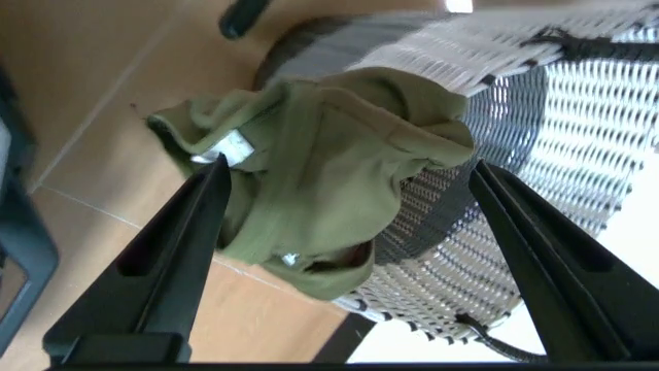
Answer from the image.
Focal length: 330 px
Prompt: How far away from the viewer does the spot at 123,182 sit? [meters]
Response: The depth is 0.537 meters.

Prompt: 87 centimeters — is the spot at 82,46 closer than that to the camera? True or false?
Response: true

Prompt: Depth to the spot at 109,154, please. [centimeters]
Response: About 51.0 centimeters.

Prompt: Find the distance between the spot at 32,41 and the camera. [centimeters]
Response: That's 40.9 centimeters.

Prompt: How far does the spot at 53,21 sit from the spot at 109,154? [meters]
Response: They're about 0.184 meters apart.

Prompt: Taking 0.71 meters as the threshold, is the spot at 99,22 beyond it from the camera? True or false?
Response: false

